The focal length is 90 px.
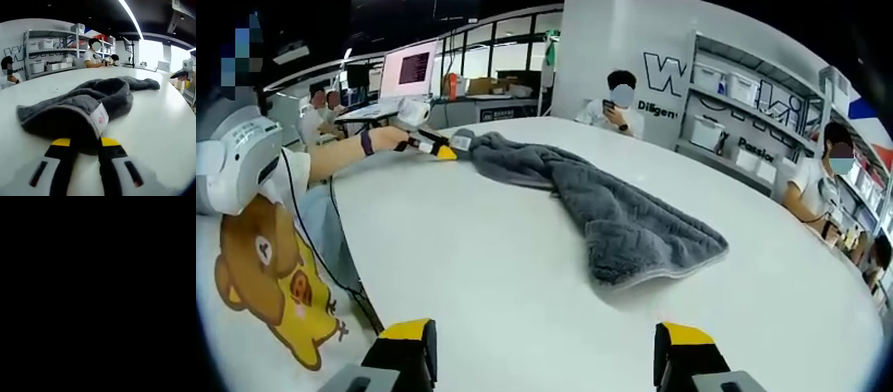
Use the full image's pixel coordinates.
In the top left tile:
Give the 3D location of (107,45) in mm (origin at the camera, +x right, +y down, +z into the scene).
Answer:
(572, -2880, 4103)

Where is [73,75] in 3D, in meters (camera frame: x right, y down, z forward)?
(-0.202, -0.185, 0.674)

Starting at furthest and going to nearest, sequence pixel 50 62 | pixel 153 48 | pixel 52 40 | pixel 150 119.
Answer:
pixel 153 48 → pixel 50 62 → pixel 52 40 → pixel 150 119

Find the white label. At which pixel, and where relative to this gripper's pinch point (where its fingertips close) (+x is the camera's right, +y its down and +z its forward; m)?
(100, 118), offset (0.018, -0.024, -0.014)

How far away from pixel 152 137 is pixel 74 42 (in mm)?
3490

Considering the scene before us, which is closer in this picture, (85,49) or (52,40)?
(52,40)

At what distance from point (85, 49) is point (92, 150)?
10.406 feet

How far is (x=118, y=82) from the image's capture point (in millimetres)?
255

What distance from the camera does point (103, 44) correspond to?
3.741 meters

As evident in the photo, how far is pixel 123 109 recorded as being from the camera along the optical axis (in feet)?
0.633

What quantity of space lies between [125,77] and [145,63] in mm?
4029

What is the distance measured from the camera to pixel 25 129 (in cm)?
12.7

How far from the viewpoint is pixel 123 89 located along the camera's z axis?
217 millimetres

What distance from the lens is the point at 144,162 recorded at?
0.279ft

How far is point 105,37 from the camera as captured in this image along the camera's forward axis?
4394mm

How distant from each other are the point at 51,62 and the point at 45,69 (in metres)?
0.743

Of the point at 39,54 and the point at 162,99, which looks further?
the point at 39,54

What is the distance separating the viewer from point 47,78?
2.021 feet
